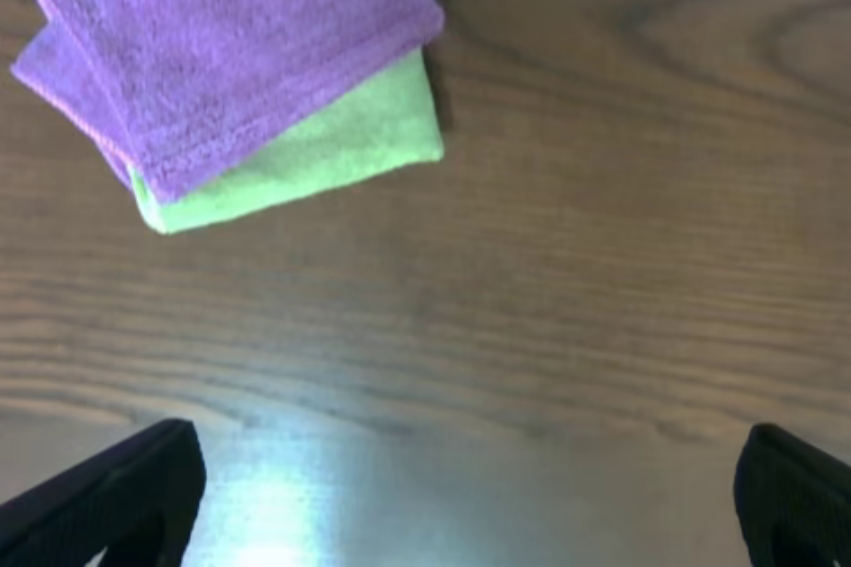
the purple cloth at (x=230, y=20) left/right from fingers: Left 0.098 m.
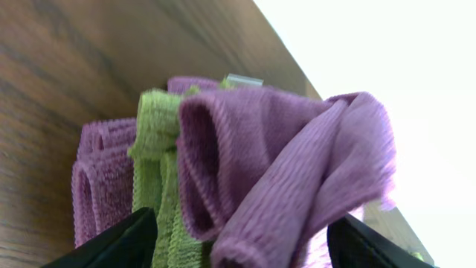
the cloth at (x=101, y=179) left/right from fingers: Left 0.058 m.
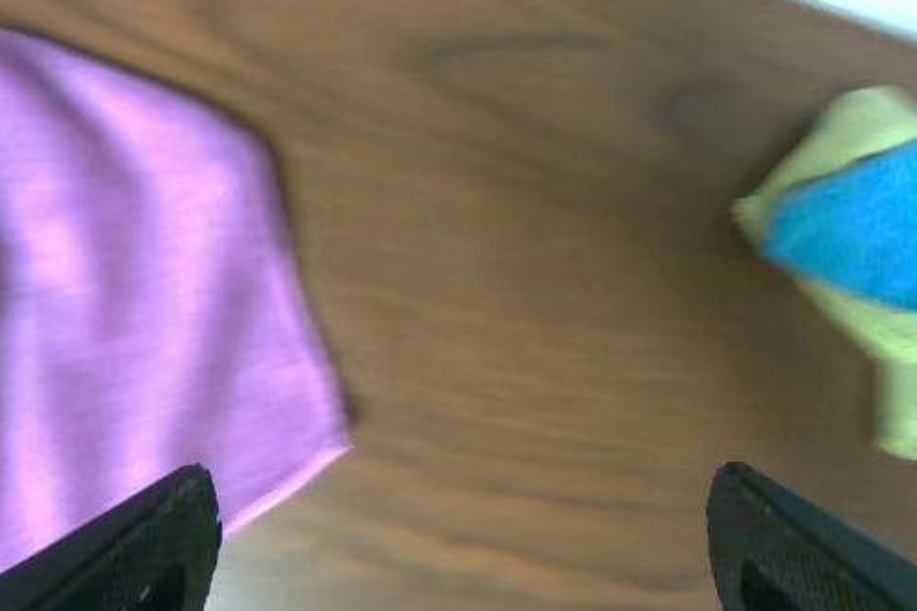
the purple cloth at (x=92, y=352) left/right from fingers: Left 0.156 m.
